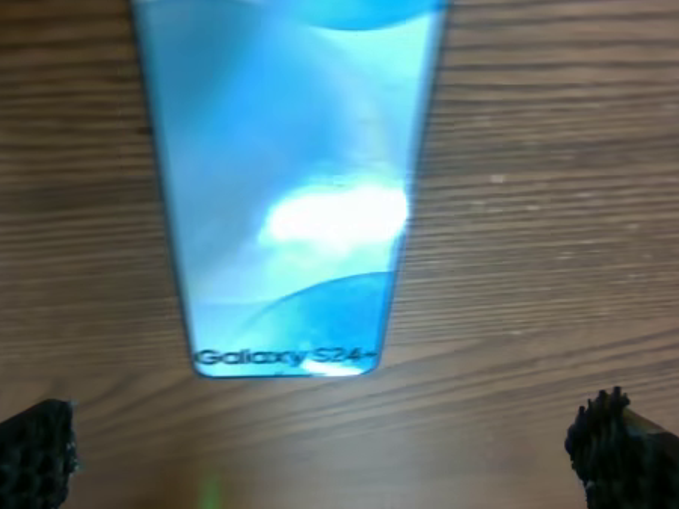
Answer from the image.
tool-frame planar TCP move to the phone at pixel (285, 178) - 0.3 in to the left and 1.1 in up
